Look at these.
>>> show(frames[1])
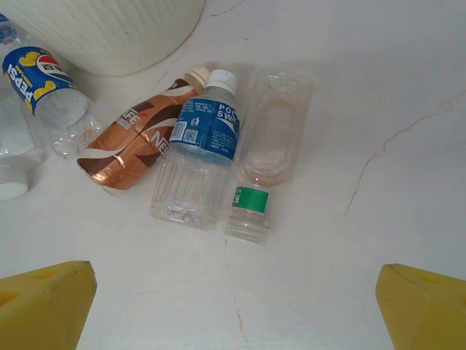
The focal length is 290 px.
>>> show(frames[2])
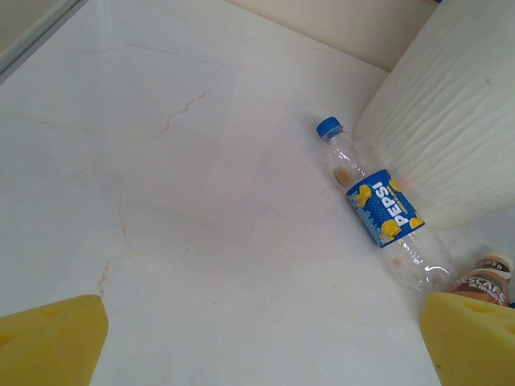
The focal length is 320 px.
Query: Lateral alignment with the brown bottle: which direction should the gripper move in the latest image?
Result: right
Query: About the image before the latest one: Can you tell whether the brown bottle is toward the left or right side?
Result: left
